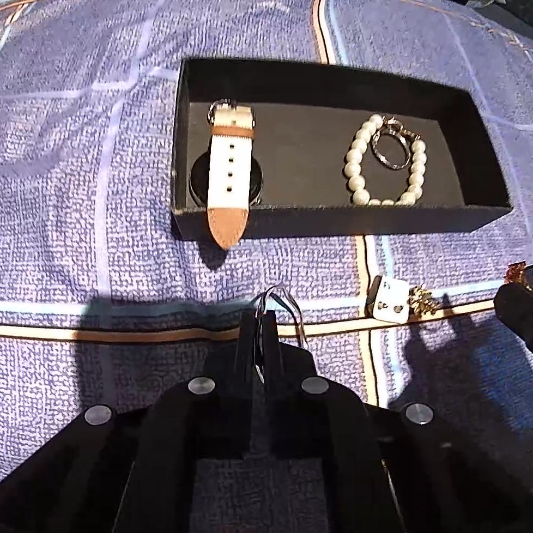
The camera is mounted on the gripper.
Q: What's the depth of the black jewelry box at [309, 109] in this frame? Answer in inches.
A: 8.4 in
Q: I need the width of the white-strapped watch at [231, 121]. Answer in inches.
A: 0.6 in
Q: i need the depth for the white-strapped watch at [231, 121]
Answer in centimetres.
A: 13.4 cm
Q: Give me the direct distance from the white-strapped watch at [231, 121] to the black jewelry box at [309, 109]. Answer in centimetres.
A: 9.9 cm
